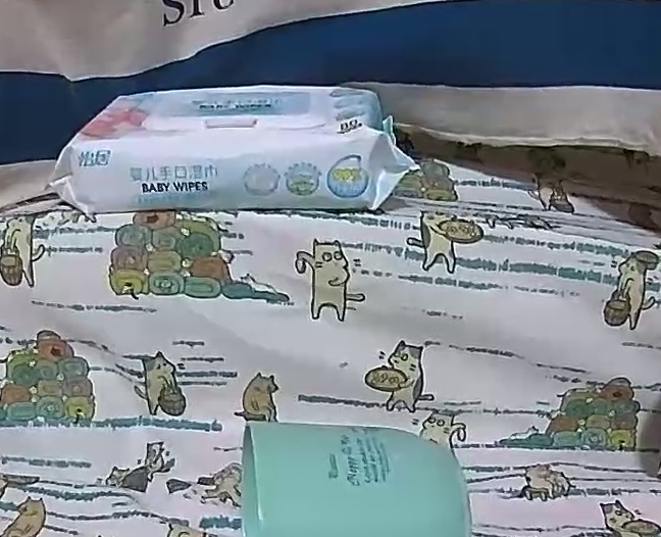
Query: How far is the surface at (253,436) from me, looking through this camera (meters)? Answer in JSON.
Result: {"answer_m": 0.241}
Query: From where this photo was taken, how far away is the surface at (83,287) (meters)? Answer in JSON.
Result: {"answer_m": 0.373}
Query: From the viewpoint of this shot, is the surface at (312,264) under 0.3 metres away? Answer in JSON.
Result: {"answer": false}
Query: Give me the depth of the surface at (442,362). (in meters) Answer in JSON.
Result: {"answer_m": 0.399}
Query: What's the camera depth reading for the surface at (501,112) (meters)? Answer in JSON.
Result: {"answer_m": 0.420}
Query: In this image, is the surface at (126,124) over 0.2 metres away from the camera? Answer in JSON.
Result: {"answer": true}
Query: i need the depth for the surface at (459,93)
(in meters) Answer in JSON.
Result: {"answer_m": 0.422}
